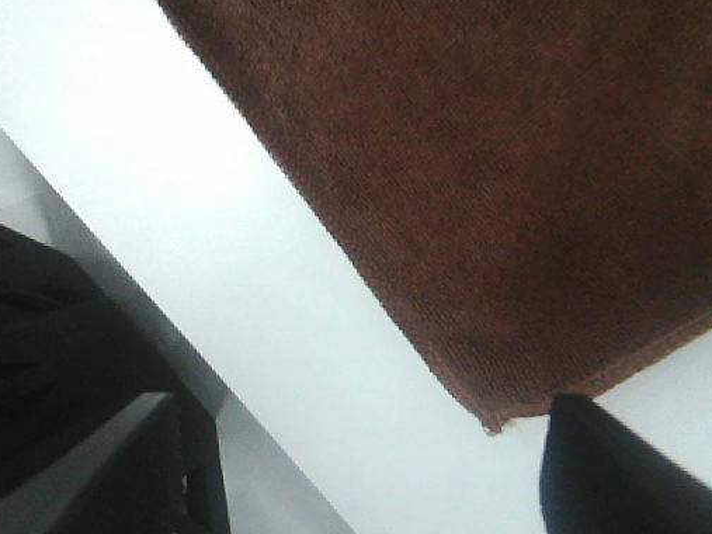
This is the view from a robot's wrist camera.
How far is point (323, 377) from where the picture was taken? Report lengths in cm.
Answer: 16.5 cm.
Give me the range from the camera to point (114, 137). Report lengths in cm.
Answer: 16.7 cm.
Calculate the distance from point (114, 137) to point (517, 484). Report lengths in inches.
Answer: 4.8 in.
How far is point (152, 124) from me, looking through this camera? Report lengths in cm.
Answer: 16.1 cm.
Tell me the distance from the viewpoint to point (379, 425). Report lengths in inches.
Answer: 6.4 in.
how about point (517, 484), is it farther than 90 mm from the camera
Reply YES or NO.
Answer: YES.
